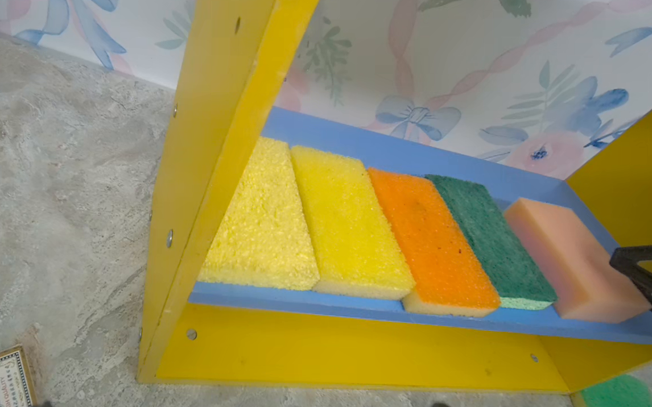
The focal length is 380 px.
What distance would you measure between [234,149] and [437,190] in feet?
0.854

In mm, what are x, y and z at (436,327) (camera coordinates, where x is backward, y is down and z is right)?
(-478, 134, 119)

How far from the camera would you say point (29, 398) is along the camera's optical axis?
22.5 cm

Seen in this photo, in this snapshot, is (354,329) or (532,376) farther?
(532,376)

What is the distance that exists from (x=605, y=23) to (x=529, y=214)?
1.359ft

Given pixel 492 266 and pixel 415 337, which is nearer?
pixel 492 266

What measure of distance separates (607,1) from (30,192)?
76.9cm

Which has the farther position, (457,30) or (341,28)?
(457,30)

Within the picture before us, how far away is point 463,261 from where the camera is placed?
1.028ft

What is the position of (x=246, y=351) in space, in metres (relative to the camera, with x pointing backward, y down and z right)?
(-0.339, 0.126, -0.074)

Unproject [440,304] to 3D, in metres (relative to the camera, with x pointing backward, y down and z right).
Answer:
(-0.279, 0.064, 0.072)

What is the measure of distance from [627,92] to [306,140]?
623mm

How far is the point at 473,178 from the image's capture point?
1.508 ft

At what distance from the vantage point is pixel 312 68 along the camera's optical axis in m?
0.604

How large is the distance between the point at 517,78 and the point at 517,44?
0.057m

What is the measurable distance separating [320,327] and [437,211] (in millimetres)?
157

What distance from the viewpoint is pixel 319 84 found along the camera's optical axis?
626 mm

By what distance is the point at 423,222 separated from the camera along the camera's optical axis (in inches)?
12.70

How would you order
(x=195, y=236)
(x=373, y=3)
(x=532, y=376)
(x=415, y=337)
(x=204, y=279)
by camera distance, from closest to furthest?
(x=195, y=236) → (x=204, y=279) → (x=415, y=337) → (x=532, y=376) → (x=373, y=3)

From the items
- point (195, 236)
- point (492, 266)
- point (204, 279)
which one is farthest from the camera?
point (492, 266)

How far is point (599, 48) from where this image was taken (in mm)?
670

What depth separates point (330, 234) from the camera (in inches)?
10.36

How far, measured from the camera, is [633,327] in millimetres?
410
